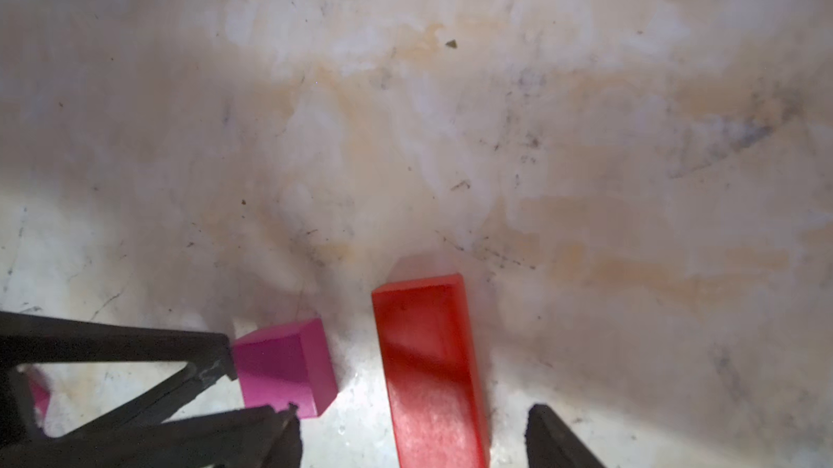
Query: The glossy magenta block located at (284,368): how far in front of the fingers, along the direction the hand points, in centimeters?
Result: Approx. 3.2 cm.
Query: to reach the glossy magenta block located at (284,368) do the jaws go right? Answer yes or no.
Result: No
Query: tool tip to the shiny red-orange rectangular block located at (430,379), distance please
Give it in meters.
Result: It measures 0.021 m.
